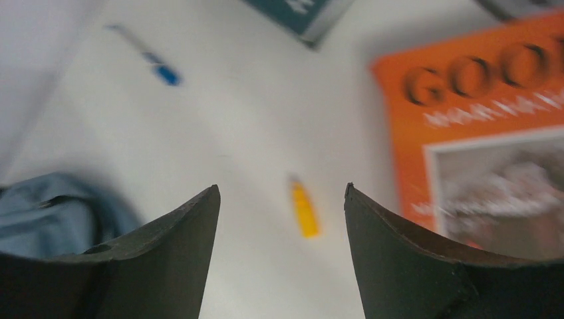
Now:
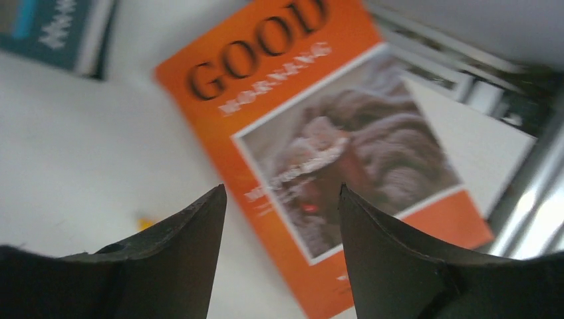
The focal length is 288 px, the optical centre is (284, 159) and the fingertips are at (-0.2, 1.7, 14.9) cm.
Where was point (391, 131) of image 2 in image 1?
out of view
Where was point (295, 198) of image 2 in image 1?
[465, 232]
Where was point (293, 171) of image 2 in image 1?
[475, 205]
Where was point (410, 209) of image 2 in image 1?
out of view
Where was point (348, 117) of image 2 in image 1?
out of view
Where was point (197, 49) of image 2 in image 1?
[431, 52]
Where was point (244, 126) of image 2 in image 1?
[442, 142]
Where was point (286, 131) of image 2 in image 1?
[487, 164]
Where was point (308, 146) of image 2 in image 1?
[505, 188]
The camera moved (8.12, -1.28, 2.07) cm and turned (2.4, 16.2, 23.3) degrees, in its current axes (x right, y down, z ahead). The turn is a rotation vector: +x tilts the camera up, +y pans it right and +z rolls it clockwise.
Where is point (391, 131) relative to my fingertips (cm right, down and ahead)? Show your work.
Same point in image 1: out of view, so can't triangulate
Depth ~ 23.0 cm
Right of the camera = (x - centre x) * depth / focal length = (391 - 284) * 23.0 / 288 = 8.5 cm
Down from the camera = (y - centre y) * depth / focal length = (131 - 159) * 23.0 / 288 = -2.2 cm
From the fingertips = (right, down, depth) - fingertips = (8.5, -2.2, 23.0) - (-0.2, 1.7, 14.9) = (8.7, -3.9, 8.1) cm
Between the fingers? no
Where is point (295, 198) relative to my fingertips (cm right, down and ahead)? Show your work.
Same point in image 1: (465, 232)
Lens distortion: small
Corrected for the turn = (465, 232) rotated by (-2.4, -16.2, -23.3) degrees = (383, 181)
Disparity in x = 383 - 295 = 88 px
Pixels from centre = 383 - 284 = 99 px
Depth = (focal length * move right - pixels from centre * move ahead) / disparity = (288 * 8.12 - 99 * 2.07) / 88 = (2338.56 - 204.93) / 88 = 2133.63 / 88 = 24.2 cm
Right of the camera = (x - centre x) * depth / focal length = (295 - 284) * 24.2 / 288 = 0.9 cm
Down from the camera = (y - centre y) * depth / focal length = (198 - 159) * 24.2 / 288 = 3.3 cm
From the fingertips = (right, down, depth) - fingertips = (0.9, 3.3, 24.2) - (-0.2, 1.7, 14.9) = (1.1, 1.6, 9.3) cm
Between the fingers? no
